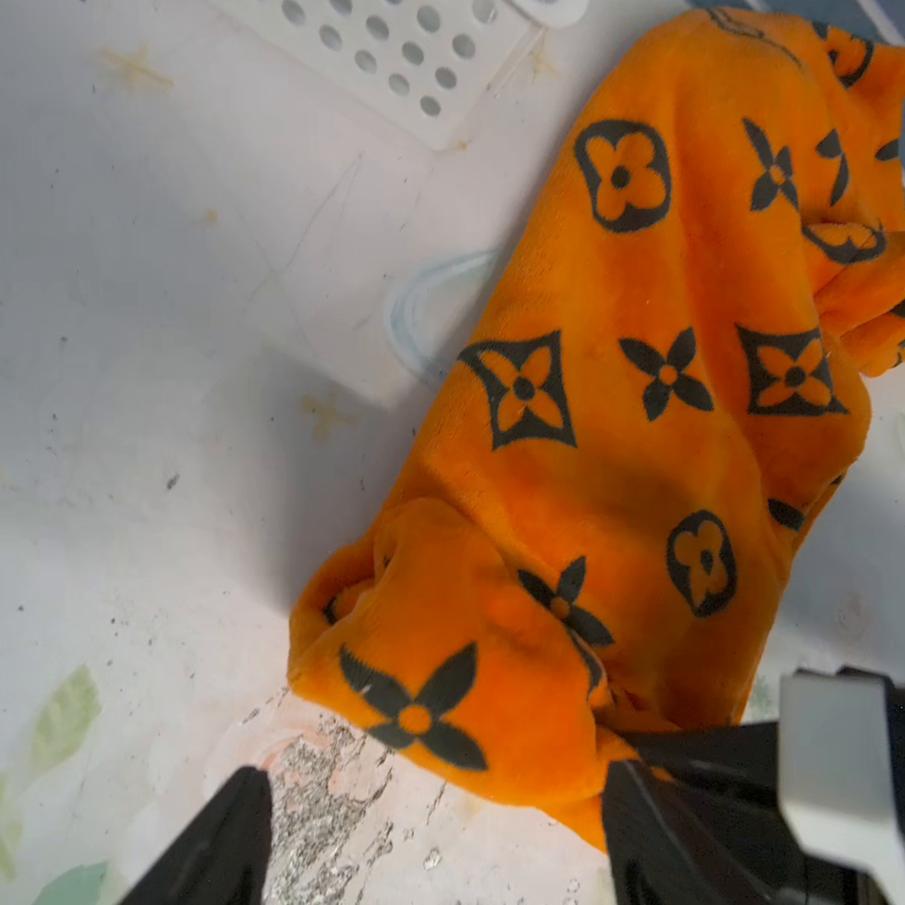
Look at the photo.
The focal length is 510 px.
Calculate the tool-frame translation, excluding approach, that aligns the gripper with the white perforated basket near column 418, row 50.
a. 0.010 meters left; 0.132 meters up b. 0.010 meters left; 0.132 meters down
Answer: a
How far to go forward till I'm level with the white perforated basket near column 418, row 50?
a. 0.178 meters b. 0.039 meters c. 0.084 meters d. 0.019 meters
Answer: a
